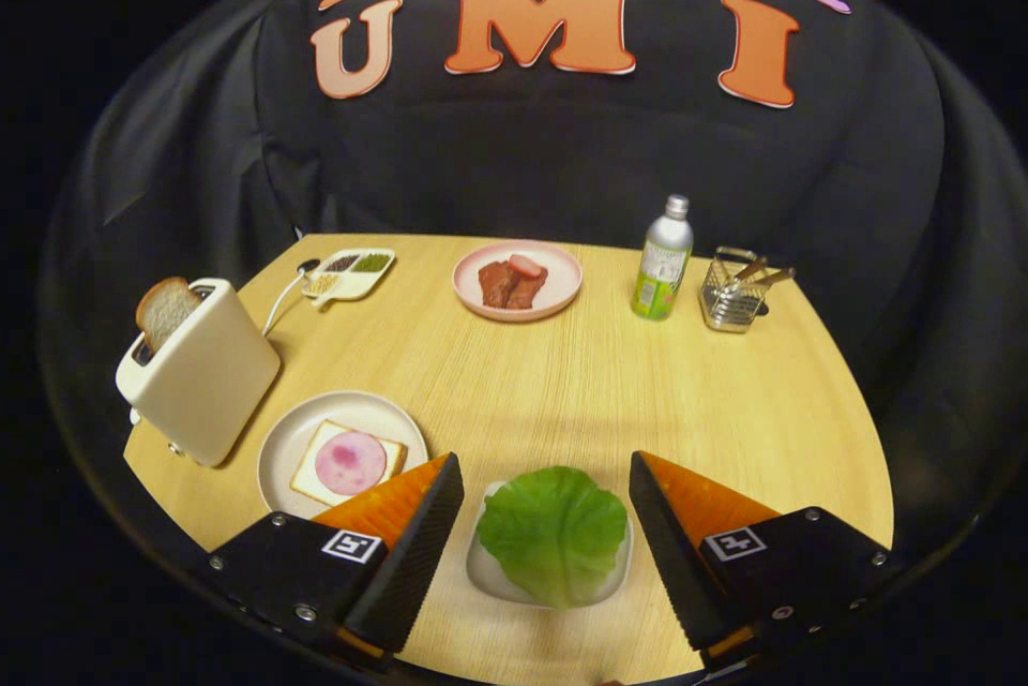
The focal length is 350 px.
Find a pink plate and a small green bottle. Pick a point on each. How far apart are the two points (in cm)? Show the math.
Pink plate: at (556, 294), depth ≈ 53.0 cm
Small green bottle: at (670, 232), depth ≈ 39.6 cm
Difference across the image ≈ 15.7 cm
Depth difference = 53.0 - 39.6 = 13.4 cm
Total distance = √(difference across the image² + depth difference²) = √(15.7² + 13.4²) = 20.6 cm
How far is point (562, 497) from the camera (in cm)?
25.4
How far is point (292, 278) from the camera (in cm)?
58.1
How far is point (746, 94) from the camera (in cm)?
43.7
